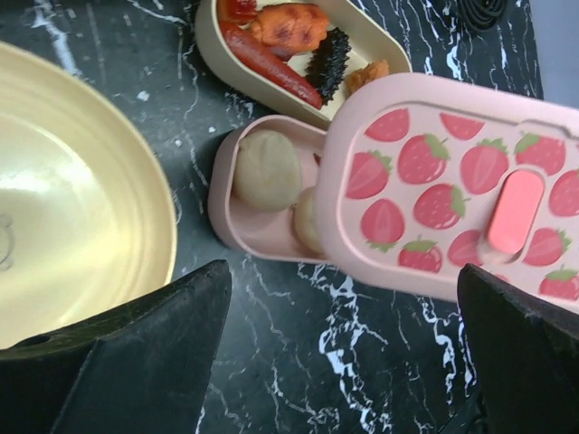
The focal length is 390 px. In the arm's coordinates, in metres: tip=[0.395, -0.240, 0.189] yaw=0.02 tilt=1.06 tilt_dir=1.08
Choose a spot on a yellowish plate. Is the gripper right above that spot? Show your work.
Yellowish plate: at (74, 228)
Where the gripper would land: (187, 243)
Error right in the image ≈ -0.068 m
Error up in the image ≈ 0.012 m
Image right, in the arm's axes = (cos(yaw), sin(yaw)) = (cos(0.02), sin(0.02)) = (1.000, 0.020)
Image up, in the arm's axes = (-sin(yaw), cos(yaw)) = (-0.020, 1.000)
Move = error right × image right + error up × image up = -0.068 × (1.000, 0.020) + 0.012 × (-0.020, 1.000) = (-0.068, 0.011) m
Target = tip + move = (0.395, -0.240) + (-0.068, 0.011) = (0.327, -0.229) m
Distance to move = √((-0.068)² + 0.011²) = 0.069 m
Lined up (within 0.02 m)? 0.069 ≥ 0.02, so no
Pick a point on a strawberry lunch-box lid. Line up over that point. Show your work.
Strawberry lunch-box lid: at (508, 183)
Where the gripper would land: (187, 243)
Error right in the image ≈ 0.075 m
Error up in the image ≈ 0.035 m
Image right, in the arm's axes = (cos(yaw), sin(yaw)) = (cos(0.02), sin(0.02)) = (1.000, 0.020)
Image up, in the arm's axes = (-sin(yaw), cos(yaw)) = (-0.020, 1.000)
Move = error right × image right + error up × image up = 0.075 × (1.000, 0.020) + 0.035 × (-0.020, 1.000) = (0.074, 0.037) m
Target = tip + move = (0.395, -0.240) + (0.074, 0.037) = (0.469, -0.203) m
Distance to move = √(0.074² + 0.037²) = 0.083 m
Lined up before moving (within 0.02 m)? 0.083 ≥ 0.02, so no
